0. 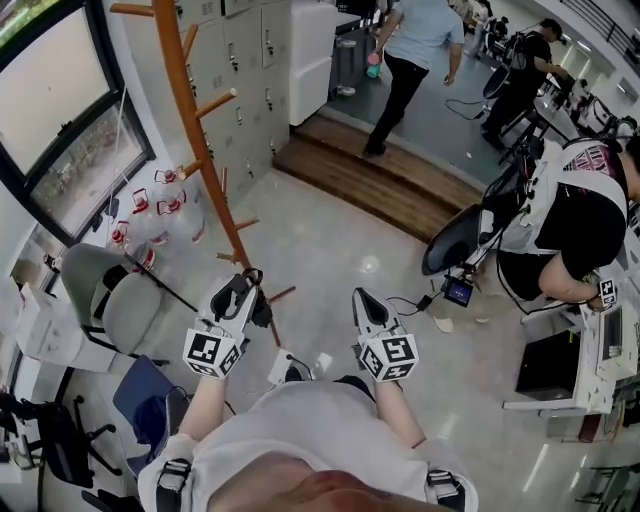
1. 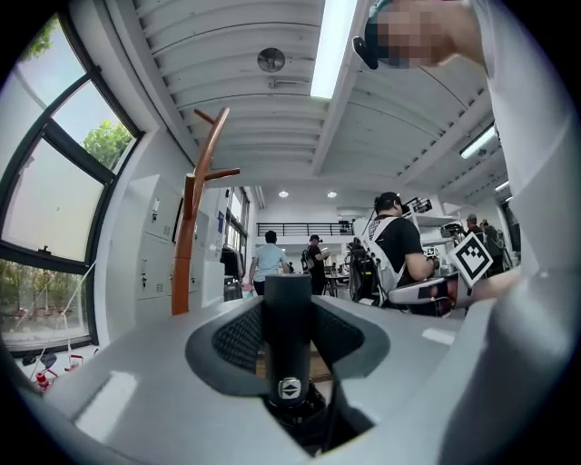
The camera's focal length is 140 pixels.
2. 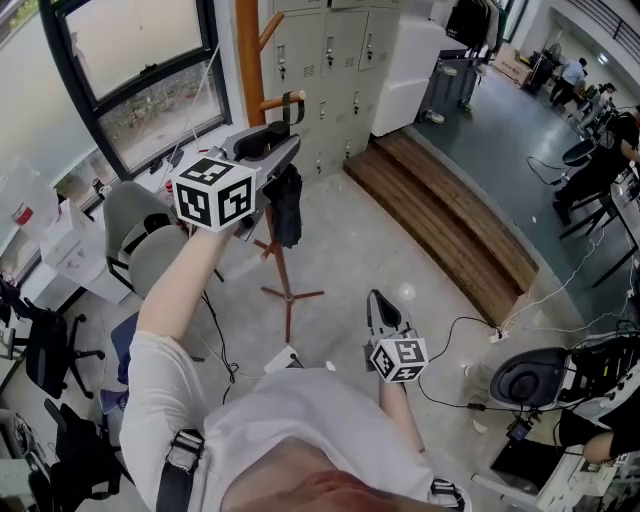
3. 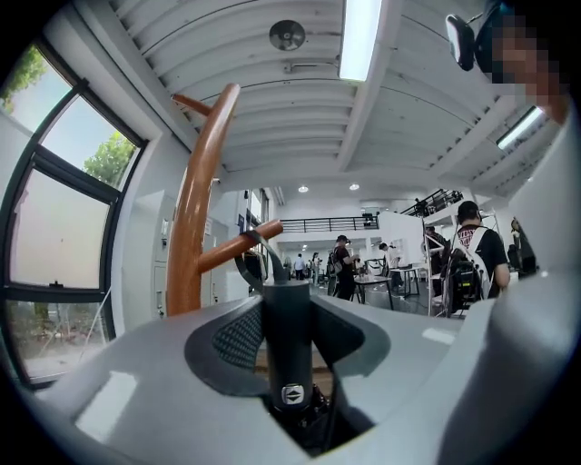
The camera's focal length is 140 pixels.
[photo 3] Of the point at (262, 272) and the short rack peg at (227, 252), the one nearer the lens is the short rack peg at (227, 252).
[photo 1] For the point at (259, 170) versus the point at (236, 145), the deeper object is the point at (259, 170).
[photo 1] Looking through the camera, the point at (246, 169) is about 2.21 metres away.
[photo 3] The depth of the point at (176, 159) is 1.15 metres.
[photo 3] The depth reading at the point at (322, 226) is 5.92 metres.
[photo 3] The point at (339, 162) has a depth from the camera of 1.81 metres.
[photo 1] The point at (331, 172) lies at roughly 2.33 metres from the camera.
